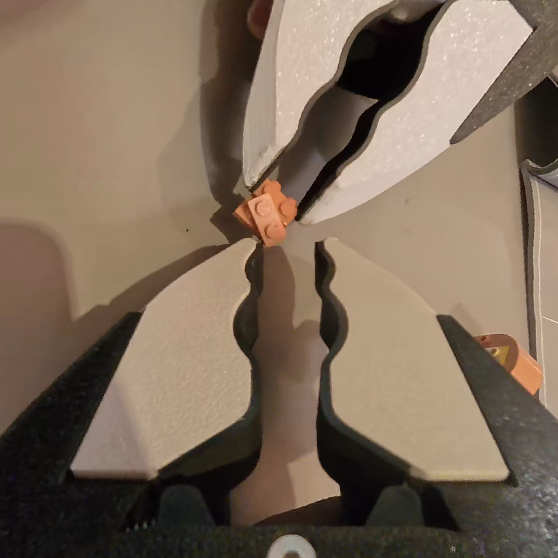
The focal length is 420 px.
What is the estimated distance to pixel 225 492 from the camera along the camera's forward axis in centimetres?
7.6

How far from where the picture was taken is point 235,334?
0.091 m

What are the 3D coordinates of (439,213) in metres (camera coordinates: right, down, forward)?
(0.085, -0.035, 0.218)

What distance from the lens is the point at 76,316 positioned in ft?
0.430

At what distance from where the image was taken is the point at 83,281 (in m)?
0.135

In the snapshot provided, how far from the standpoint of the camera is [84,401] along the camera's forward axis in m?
0.075

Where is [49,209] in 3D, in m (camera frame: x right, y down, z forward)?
(-0.072, -0.022, 0.134)

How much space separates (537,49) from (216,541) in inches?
6.15

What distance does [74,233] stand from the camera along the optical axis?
0.136 metres

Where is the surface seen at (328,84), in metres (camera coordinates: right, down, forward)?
(0.015, -0.058, 0.124)

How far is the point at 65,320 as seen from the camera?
13.0cm

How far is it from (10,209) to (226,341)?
0.292ft

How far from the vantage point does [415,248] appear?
20.5 centimetres

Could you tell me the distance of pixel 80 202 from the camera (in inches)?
5.48
